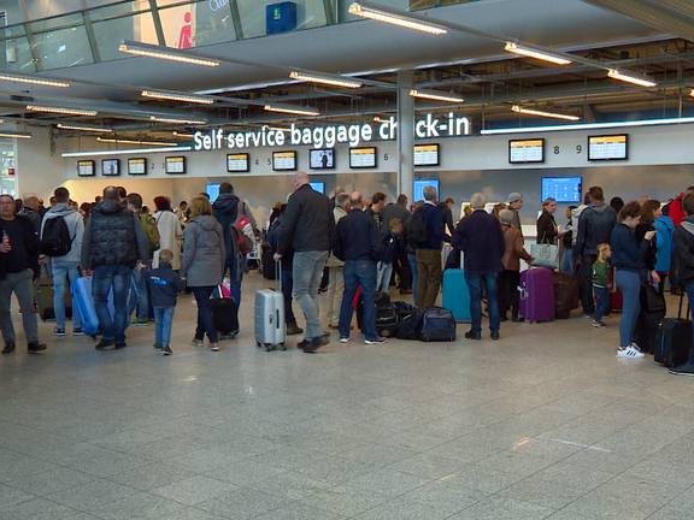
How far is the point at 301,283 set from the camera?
27.7 ft

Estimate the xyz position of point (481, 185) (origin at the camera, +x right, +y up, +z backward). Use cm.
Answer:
(347, 192, -2163)

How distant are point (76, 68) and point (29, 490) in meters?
13.3

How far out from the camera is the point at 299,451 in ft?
16.7

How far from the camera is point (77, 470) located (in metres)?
4.77

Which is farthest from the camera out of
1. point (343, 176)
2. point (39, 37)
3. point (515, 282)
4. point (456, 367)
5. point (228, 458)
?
point (343, 176)

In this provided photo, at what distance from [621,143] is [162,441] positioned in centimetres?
1368

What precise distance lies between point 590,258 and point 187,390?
601cm

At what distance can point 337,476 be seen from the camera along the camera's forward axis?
4.61 m

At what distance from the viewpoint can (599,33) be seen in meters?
11.4

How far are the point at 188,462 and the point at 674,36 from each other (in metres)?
8.45

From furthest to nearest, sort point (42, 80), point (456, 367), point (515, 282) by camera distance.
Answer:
1. point (42, 80)
2. point (515, 282)
3. point (456, 367)

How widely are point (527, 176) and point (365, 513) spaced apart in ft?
56.8

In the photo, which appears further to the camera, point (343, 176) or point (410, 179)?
point (343, 176)

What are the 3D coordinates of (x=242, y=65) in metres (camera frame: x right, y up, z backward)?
(-1.81, 3.38, -14.60)

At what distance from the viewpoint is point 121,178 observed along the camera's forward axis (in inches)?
1073

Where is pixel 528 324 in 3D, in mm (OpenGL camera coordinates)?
(2292, -815, -10562)

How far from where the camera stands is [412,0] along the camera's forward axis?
1140 centimetres

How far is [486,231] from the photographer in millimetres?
9375

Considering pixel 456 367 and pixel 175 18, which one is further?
pixel 175 18

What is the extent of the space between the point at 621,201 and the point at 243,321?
525cm

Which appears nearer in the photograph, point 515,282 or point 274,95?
point 515,282

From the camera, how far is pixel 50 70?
17087 mm
